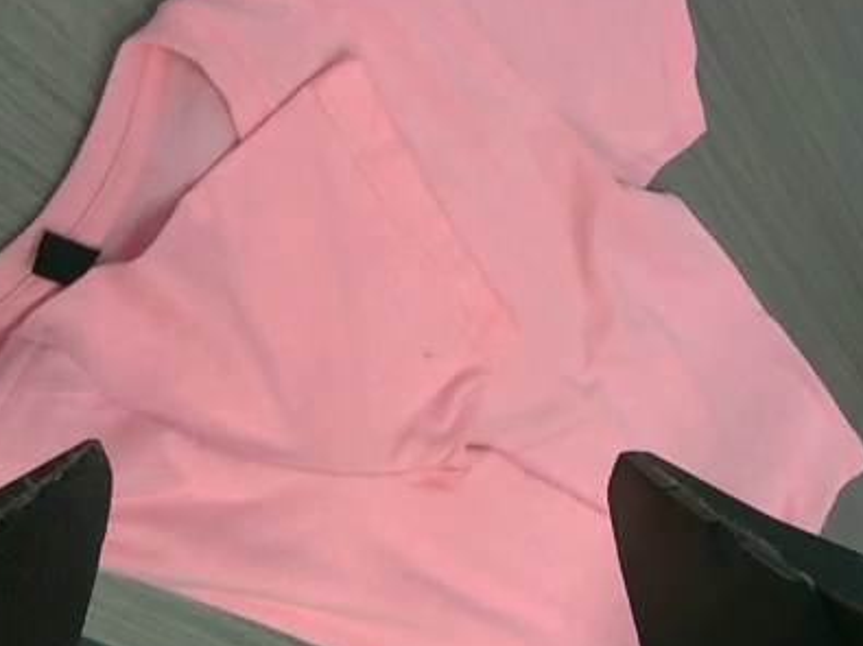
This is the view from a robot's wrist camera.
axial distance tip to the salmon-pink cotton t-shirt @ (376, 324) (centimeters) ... 18
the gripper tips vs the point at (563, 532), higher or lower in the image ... higher
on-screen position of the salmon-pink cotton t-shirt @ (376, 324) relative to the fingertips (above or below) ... above
